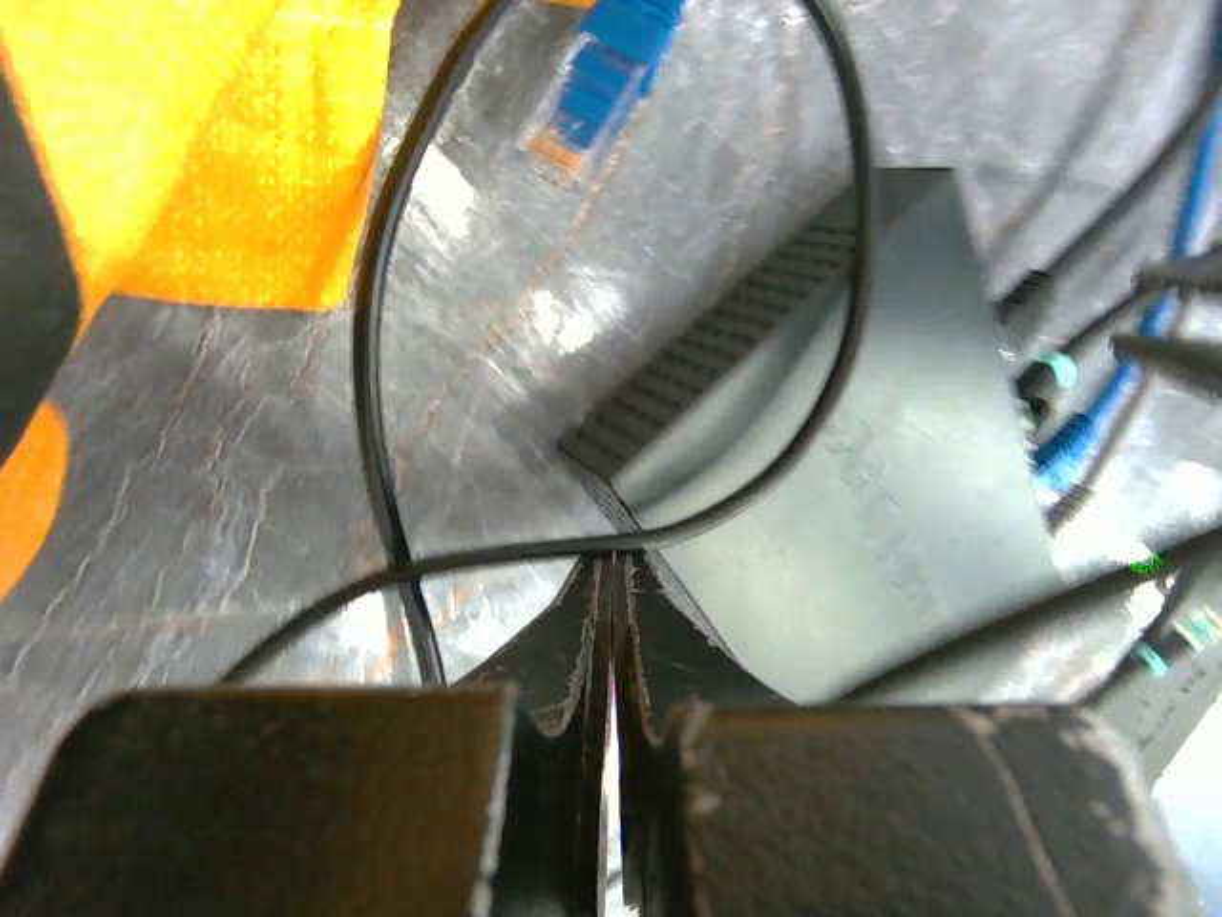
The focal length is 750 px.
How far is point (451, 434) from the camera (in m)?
0.144
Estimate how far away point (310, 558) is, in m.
0.138
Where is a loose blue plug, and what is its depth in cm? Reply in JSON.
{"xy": [594, 79], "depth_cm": 11.9}
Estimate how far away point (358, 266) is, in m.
0.125
